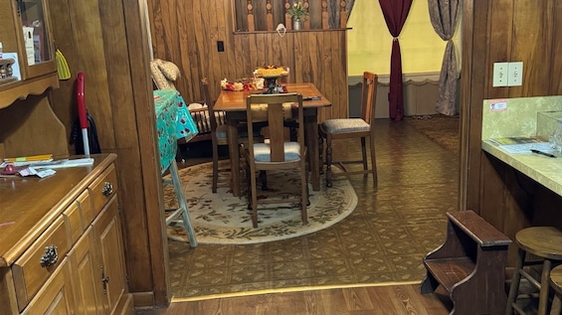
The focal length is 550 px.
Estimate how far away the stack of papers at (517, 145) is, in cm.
266.6
